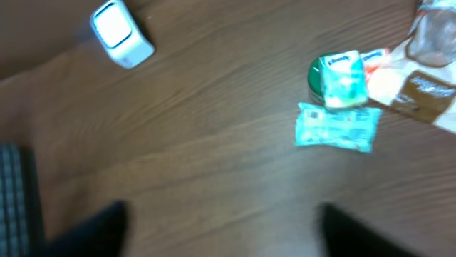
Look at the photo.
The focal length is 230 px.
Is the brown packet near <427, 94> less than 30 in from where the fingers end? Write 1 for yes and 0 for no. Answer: 1
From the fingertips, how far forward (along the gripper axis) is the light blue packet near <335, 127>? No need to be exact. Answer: 11 in.
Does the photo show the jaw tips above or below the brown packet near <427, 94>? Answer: Below.
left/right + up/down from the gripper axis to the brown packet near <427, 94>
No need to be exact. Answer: Right 12 in, then down 1 in.
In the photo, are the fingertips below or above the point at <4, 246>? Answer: Above.
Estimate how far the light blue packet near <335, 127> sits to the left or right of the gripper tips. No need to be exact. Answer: Right 7 in.
